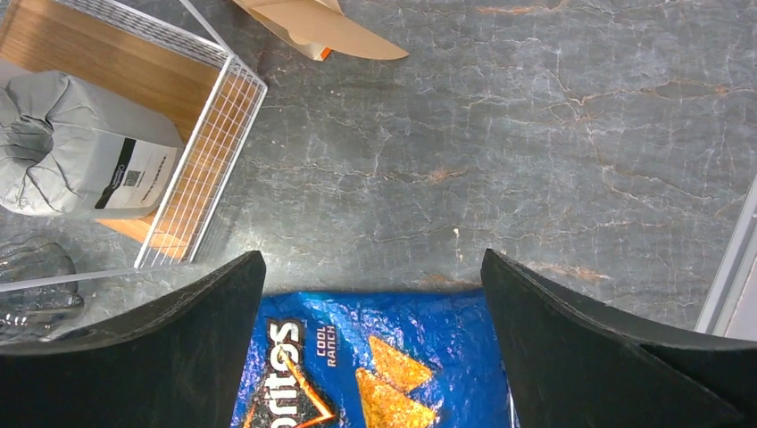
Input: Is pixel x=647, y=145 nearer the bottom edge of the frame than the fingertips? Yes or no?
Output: No
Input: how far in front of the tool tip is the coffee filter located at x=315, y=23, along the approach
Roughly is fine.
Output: ~26 cm
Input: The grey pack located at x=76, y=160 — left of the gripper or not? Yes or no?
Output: Yes
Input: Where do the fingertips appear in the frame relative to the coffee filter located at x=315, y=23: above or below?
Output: Below
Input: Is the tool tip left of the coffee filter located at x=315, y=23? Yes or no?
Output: No
